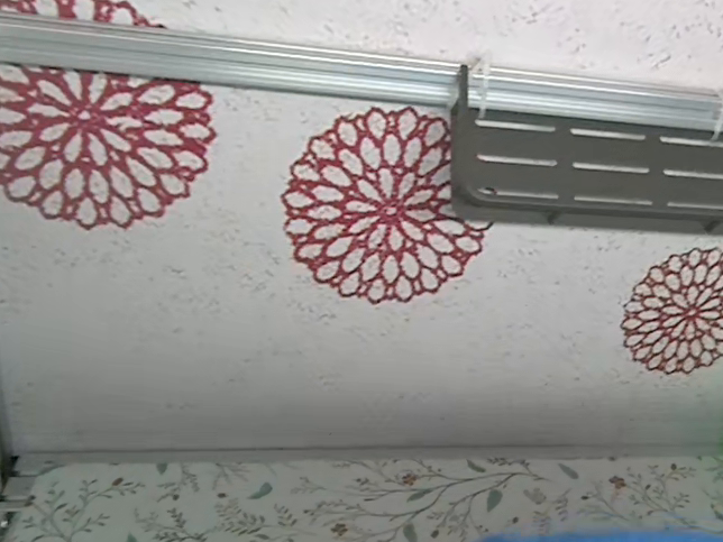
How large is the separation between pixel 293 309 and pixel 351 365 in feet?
0.301

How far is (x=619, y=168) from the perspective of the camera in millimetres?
646

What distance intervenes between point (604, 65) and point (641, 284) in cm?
25.5

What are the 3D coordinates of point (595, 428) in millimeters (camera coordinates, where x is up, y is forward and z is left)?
(-180, 907, -287)

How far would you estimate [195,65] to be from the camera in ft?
2.147

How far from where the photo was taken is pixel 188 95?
0.685 metres

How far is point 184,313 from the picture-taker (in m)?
0.805

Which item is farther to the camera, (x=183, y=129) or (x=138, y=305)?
(x=138, y=305)

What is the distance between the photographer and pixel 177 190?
2.405 feet

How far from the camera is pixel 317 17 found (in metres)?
0.644

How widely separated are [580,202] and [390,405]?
1.138ft

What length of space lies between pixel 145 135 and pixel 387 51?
221 mm

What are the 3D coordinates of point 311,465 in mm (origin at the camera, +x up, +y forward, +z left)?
(-190, 856, 46)

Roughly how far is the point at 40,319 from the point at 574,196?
0.519 meters

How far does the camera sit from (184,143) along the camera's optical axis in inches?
27.86

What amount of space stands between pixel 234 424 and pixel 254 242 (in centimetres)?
21.7

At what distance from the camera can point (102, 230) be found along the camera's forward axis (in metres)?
0.755

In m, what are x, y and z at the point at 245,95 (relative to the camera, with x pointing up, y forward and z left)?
(0.146, 0.685, 0.097)

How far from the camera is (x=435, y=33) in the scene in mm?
648
